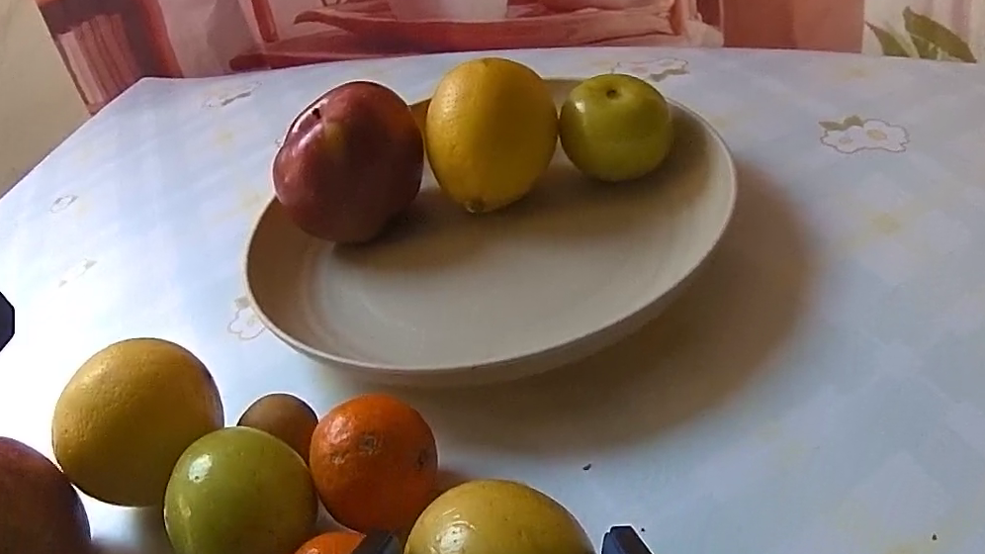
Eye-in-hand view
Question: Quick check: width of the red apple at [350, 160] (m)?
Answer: 0.068

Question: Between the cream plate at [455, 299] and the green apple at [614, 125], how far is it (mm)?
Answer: 95

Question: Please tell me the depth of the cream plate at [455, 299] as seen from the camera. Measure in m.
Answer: 0.279

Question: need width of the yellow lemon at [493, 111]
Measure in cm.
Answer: 5.4

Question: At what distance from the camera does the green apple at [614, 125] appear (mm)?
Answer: 282

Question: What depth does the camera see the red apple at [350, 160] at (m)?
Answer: 0.280

